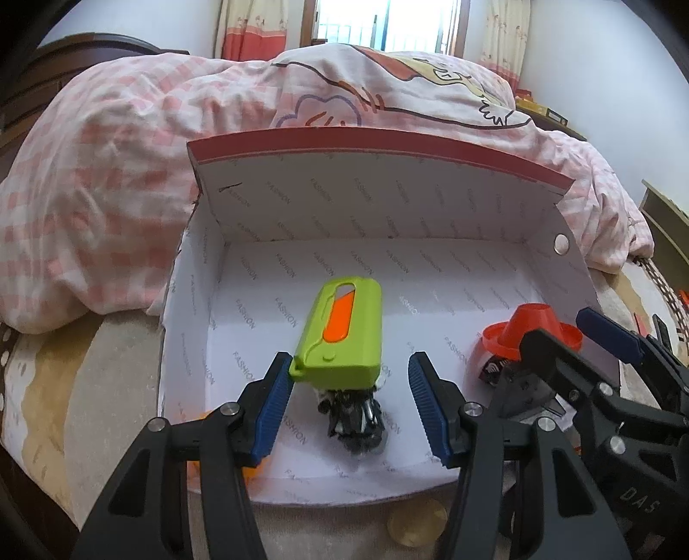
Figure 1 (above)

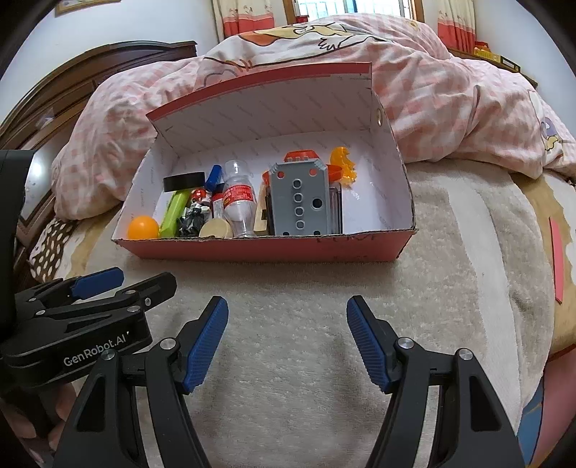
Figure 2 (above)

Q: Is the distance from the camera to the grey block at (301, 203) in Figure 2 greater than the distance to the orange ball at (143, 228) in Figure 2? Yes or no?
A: no
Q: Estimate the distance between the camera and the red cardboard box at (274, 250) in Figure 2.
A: 0.159 meters
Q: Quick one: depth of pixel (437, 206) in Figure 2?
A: 0.192 meters
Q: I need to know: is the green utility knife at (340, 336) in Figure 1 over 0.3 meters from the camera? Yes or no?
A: no
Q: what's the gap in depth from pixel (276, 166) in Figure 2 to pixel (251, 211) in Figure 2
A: 0.028 meters
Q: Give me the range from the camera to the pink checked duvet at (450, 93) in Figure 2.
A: 0.173 meters
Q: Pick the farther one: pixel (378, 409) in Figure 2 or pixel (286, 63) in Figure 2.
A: pixel (286, 63) in Figure 2
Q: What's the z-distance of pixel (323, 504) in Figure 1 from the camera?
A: 0.075 meters
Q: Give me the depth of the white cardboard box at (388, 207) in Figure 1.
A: 0.176 meters
